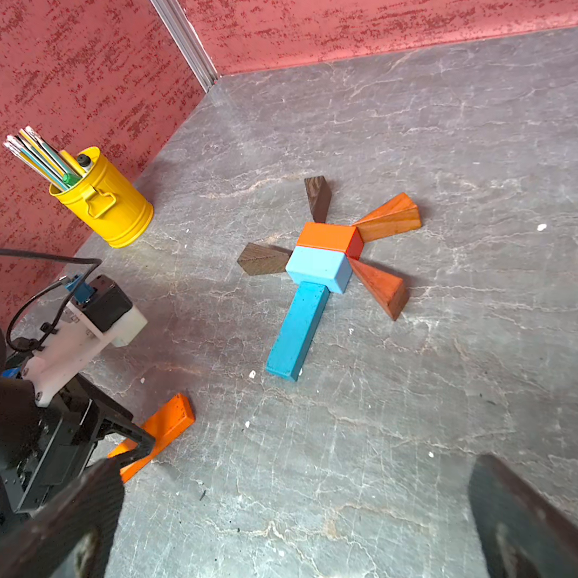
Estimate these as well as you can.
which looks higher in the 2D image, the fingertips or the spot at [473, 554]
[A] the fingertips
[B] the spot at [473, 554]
A
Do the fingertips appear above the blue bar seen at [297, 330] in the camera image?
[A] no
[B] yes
A
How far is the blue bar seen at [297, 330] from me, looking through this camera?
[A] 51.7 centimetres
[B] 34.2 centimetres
B
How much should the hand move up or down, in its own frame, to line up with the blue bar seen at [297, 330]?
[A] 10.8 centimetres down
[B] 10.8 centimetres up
A
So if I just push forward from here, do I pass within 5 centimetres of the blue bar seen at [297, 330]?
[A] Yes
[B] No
B
